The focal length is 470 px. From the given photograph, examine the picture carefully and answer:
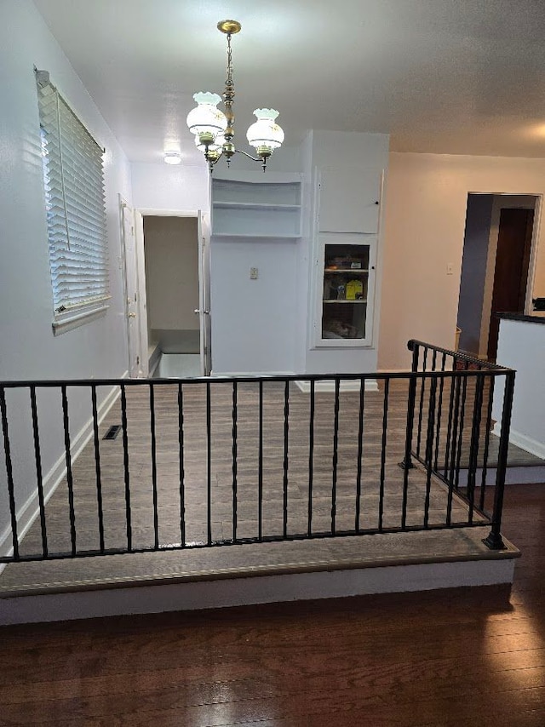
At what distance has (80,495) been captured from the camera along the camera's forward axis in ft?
8.38

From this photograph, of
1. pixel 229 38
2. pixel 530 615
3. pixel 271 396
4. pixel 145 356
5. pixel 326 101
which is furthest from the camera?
pixel 145 356

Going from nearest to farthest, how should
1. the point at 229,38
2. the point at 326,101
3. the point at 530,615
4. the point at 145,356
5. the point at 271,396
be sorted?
the point at 530,615 < the point at 229,38 < the point at 326,101 < the point at 271,396 < the point at 145,356

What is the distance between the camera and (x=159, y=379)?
187cm

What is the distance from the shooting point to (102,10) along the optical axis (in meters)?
2.47

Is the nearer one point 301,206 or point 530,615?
point 530,615

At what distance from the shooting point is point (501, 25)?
2.54 metres

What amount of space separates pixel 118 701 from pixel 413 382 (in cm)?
190

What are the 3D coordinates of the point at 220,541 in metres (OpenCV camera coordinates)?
(-0.22, 0.75, 1.97)

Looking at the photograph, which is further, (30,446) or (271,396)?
(271,396)

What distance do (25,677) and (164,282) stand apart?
6239mm

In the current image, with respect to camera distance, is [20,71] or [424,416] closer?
[20,71]

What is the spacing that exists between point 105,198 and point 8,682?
3.68 meters

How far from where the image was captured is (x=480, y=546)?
7.16 ft

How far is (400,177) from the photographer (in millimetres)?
5340

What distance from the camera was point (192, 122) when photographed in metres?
2.56

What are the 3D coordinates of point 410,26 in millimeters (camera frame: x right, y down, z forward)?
(758, -1856, 2578)

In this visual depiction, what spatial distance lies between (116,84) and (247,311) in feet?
8.44

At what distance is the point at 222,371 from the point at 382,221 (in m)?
2.40

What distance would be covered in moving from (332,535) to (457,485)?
1.02 metres

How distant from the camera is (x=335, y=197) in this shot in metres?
4.51

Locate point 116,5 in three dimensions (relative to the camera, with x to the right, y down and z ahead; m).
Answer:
(-0.81, -1.85, 2.42)

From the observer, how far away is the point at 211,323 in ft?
17.6
